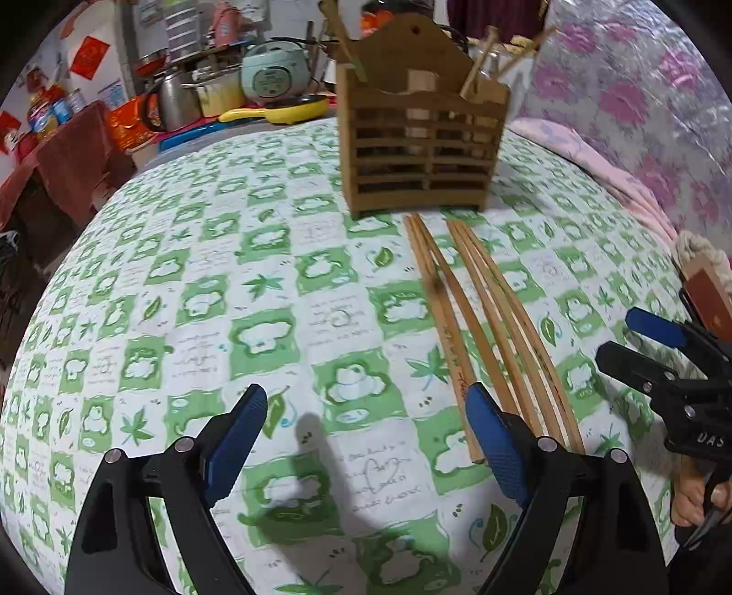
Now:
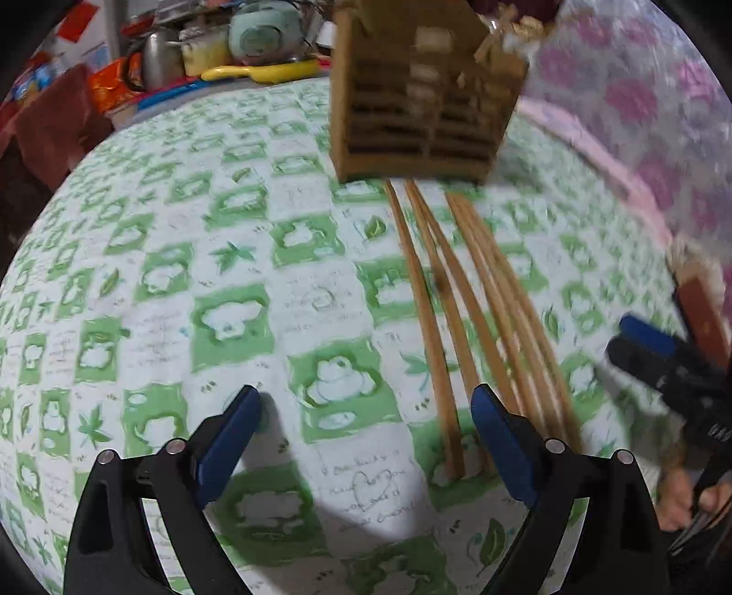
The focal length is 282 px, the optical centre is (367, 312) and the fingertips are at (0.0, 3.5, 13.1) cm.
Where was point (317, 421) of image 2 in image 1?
[336, 416]
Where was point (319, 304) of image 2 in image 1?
[337, 323]
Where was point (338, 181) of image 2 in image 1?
[351, 218]
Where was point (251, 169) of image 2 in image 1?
[274, 210]
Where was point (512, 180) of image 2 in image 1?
[510, 202]
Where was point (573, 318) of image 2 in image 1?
[570, 323]
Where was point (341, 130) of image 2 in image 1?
[350, 172]
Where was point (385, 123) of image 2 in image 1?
[387, 163]
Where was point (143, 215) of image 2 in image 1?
[179, 251]
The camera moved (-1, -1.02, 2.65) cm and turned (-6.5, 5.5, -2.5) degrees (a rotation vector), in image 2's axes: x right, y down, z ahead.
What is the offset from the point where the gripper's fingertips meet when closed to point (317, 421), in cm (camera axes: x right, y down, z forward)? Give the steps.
Match in image 1: (336, 416)
Lens distortion: small
With the camera's turn undone = (336, 416) rotated by (6.5, -5.5, 2.5) degrees = (306, 380)
Disparity in y = 380 - 421 = -41 px
Pixels from centre = 380 - 312 = 68 px
Depth = (focal length × move down - pixels from centre × move ahead) / disparity = (282 × (-1.02) - 68 × 2.65) / (-41) = (-287.64 - 180.2) / (-41) = -467.84 / (-41) = 11.4 cm
Right of the camera ≈ -2.1 cm
Down from the camera ≈ 4.7 cm
From the fingertips = (right, down, depth) - fingertips = (-2.1, 4.7, 11.4) - (0.0, 3.5, 13.1) = (-2.1, 1.2, -1.7) cm
If I closed now, would that point be between the fingertips? maybe
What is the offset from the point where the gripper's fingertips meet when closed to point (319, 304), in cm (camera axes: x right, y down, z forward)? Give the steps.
Match in image 1: (337, 323)
Lens distortion: small
With the camera's turn undone = (337, 323) rotated by (6.5, -5.5, 2.5) degrees = (309, 289)
Disparity in y = 289 - 304 = -15 px
Pixels from centre = 289 - 312 = -23 px
Depth = (focal length × move down - pixels from centre × move ahead) / disparity = (282 × (-1.02) - (-23) × 2.65) / (-15) = (-287.64 - (-60.95)) / (-15) = -226.69 / (-15) = 15.1 cm
Right of the camera = (x - centre x) × depth / focal length = (319 - 367) × 15.1 / 282 = -2.6 cm
Down from the camera = (y - centre y) × depth / focal length = (304 - 312) × 15.1 / 282 = -0.4 cm
From the fingertips = (right, down, depth) - fingertips = (-2.6, -0.4, 15.1) - (0.0, 3.5, 13.1) = (-2.6, -3.9, 2.0) cm
If I closed now, would that point be between the fingertips? no
